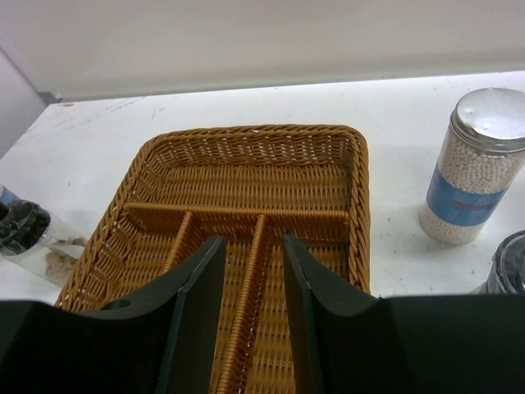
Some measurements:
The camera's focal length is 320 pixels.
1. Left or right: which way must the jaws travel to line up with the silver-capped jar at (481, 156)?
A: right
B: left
A: right
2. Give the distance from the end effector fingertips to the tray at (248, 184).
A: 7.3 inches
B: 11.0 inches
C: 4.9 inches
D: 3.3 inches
B: 11.0 inches
